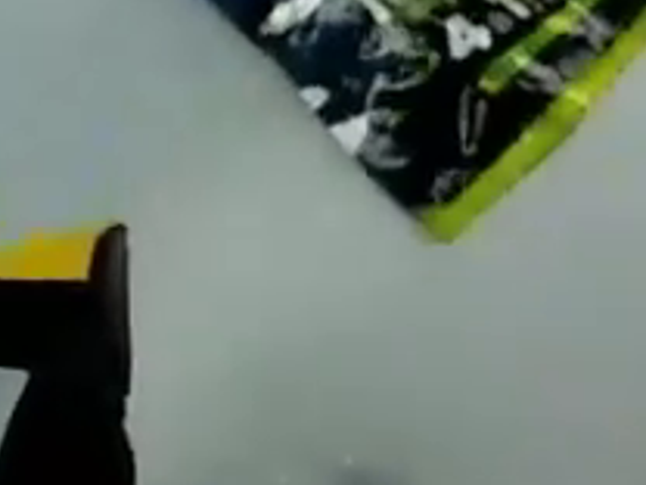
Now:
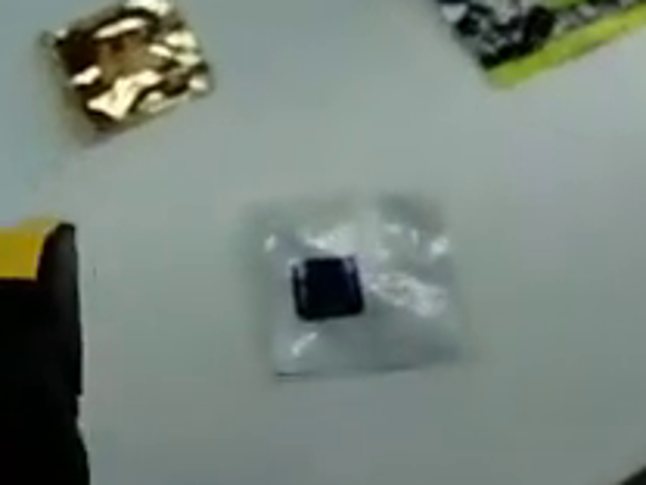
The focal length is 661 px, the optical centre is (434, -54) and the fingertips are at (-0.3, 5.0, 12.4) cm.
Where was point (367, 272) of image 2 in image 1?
out of view
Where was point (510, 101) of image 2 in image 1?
[459, 255]
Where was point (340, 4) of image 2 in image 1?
[196, 135]
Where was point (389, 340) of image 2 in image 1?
out of view
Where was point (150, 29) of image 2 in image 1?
out of view
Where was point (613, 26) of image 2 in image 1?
[588, 87]
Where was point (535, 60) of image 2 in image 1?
[486, 184]
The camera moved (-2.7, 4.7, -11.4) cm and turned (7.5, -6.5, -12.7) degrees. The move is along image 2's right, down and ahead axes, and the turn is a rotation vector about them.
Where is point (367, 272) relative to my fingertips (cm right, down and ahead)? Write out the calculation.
Same point in image 1: out of view, so can't triangulate
Estimated depth ≈ 20.2 cm
Right of the camera ≈ -2.3 cm
Down from the camera ≈ 10.9 cm
From the fingertips = (right, down, depth) - fingertips = (-2.3, 10.9, 20.2) - (-0.3, 5.0, 12.4) = (-2.0, 5.9, 7.8) cm
Is that point where the fingertips would close? no
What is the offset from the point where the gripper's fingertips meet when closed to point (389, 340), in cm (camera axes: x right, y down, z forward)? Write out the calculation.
Same point in image 1: out of view, so can't triangulate
Estimated depth ≈ 18.5 cm
Right of the camera ≈ -1.4 cm
Down from the camera ≈ 12.6 cm
From the fingertips = (right, down, depth) - fingertips = (-1.4, 12.6, 18.5) - (-0.3, 5.0, 12.4) = (-1.1, 7.6, 6.1) cm
Is that point where the fingertips would close? no
